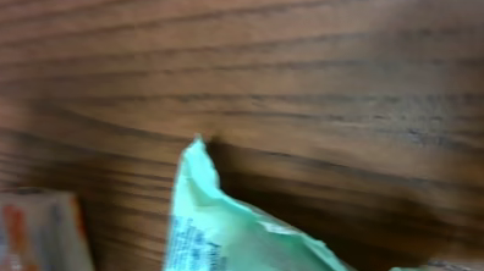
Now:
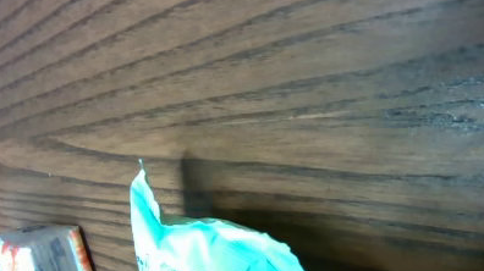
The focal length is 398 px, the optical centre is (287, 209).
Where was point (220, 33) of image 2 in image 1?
[270, 43]
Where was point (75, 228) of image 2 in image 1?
[74, 195]
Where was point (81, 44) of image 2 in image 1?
[113, 22]
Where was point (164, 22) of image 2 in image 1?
[214, 22]
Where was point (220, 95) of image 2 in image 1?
[261, 94]
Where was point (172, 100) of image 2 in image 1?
[210, 91]
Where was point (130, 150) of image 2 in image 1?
[154, 128]
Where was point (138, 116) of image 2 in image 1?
[169, 99]
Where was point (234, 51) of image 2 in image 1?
[281, 61]
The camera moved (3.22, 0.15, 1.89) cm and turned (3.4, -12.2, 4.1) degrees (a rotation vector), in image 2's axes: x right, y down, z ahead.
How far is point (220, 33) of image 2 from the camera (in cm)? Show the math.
Match in image 1: (270, 43)
Lens distortion: small
With the camera's turn undone = (270, 43) rotated by (-3.4, 12.2, -4.1) degrees = (344, 67)
Shift in x = 344 - 220 = 124 px
Pixels from centre = 344 - 287 = 57 px
Depth = (focal length * move right - pixels from centre * move ahead) / shift = (398 * 3.22 - 57 * 1.89) / 124 = (1281.56 - 107.73) / 124 = 1173.83 / 124 = 9.5 cm
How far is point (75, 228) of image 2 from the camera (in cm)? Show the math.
Match in image 1: (74, 195)
Lens distortion: small
With the camera's turn undone = (74, 195) rotated by (-3.4, 12.2, -4.1) degrees = (173, 230)
Shift in x = 173 - 75 = 98 px
Pixels from centre = 173 - 287 = -114 px
Depth = (focal length * move right - pixels from centre * move ahead) / shift = (398 * 3.22 - (-114) * 1.89) / 98 = (1281.56 - (-215.46)) / 98 = 1497.02 / 98 = 15.3 cm
